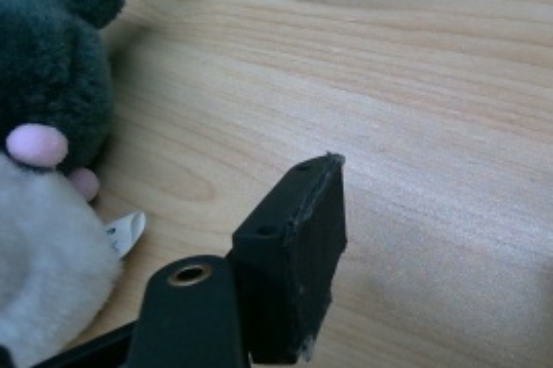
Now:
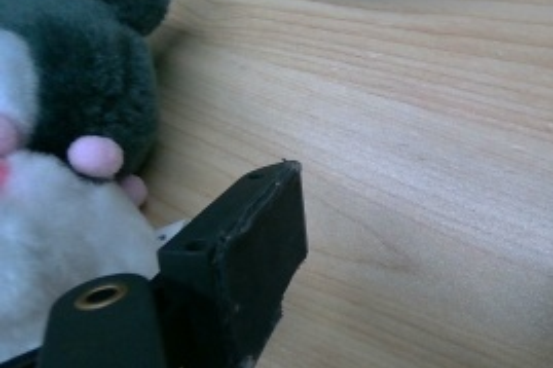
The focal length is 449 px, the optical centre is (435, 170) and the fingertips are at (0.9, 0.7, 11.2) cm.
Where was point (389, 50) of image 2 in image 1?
[353, 44]
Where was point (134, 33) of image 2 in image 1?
[85, 24]
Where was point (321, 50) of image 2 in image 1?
[285, 45]
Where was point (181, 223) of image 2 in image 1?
[131, 217]
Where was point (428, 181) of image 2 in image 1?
[388, 173]
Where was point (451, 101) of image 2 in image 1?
[413, 94]
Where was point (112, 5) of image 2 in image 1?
out of view
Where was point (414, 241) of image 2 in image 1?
[372, 232]
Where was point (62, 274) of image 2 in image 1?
out of view
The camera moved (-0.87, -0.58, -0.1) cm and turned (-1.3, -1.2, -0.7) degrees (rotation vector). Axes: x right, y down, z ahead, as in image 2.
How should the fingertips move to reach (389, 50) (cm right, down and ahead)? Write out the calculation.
In image 1: (353, 44)
Lens distortion: small
Corrected for the turn = (353, 44) rotated by (1.3, 1.2, 0.7) degrees = (364, 32)
Disparity in x = 364 - 389 = -25 px
Pixels from centre = 364 - 435 = -71 px
Depth = (focal length × move right - pixels from centre × move ahead) / disparity = (449 × (-0.87) - (-71) × (-0.1)) / (-25) = (-390.63 - 7.1) / (-25) = -397.73 / (-25) = 15.9 cm
Right of the camera = (x - centre x) × depth / focal length = (389 - 435) × 15.9 / 449 = -1.6 cm
Down from the camera = (y - centre y) × depth / focal length = (50 - 170) × 15.9 / 449 = -4.2 cm
From the fingertips = (right, down, depth) - fingertips = (-1.6, -4.2, 15.9) - (0.9, 0.7, 11.2) = (-2.5, -4.9, 4.7) cm
Between the fingers? no
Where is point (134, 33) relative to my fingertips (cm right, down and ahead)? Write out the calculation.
In image 1: (85, 24)
Lens distortion: small
Corrected for the turn = (85, 24) rotated by (1.3, 1.2, 0.7) degrees = (99, 11)
Disparity in x = 99 - 134 = -35 px
Pixels from centre = 99 - 435 = -336 px
Depth = (focal length × move right - pixels from centre × move ahead) / disparity = (449 × (-0.87) - (-336) × (-0.1)) / (-35) = (-390.63 - 33.6) / (-35) = -424.23 / (-35) = 12.1 cm
Right of the camera = (x - centre x) × depth / focal length = (134 - 435) × 12.1 / 449 = -8.1 cm
Down from the camera = (y - centre y) × depth / focal length = (33 - 170) × 12.1 / 449 = -3.7 cm
From the fingertips = (right, down, depth) - fingertips = (-8.1, -3.7, 12.1) - (0.9, 0.7, 11.2) = (-9.0, -4.4, 0.9) cm
Between the fingers? no
